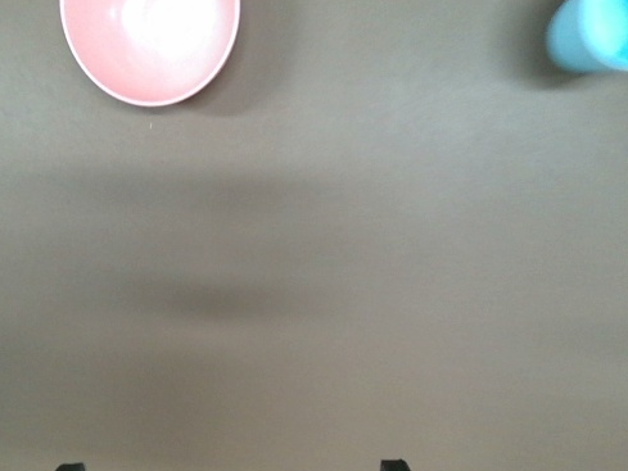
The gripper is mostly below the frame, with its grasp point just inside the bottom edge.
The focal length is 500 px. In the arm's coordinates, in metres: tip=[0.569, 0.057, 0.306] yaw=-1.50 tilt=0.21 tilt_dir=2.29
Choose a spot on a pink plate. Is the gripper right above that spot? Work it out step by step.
Pink plate: at (150, 37)
Spot straight below the gripper: (309, 273)
Error right in the image: about -0.133 m
Error up in the image: about 0.201 m
Image right, in the arm's axes = (cos(yaw), sin(yaw)) = (cos(-1.50), sin(-1.50)) = (0.071, -0.997)
Image up, in the arm's axes = (-sin(yaw), cos(yaw)) = (0.997, 0.071)
Move = error right * image right + error up * image up = -0.133 * (0.071, -0.997) + 0.201 * (0.997, 0.071) = (0.191, 0.147) m
Goal = tip + move = (0.569, 0.057) + (0.191, 0.147) = (0.760, 0.204) m
Length of the move = sqrt(0.191^2 + 0.147^2) = 0.241 m
Lined up (within 0.02 m)? 0.241 >= 0.02, so no
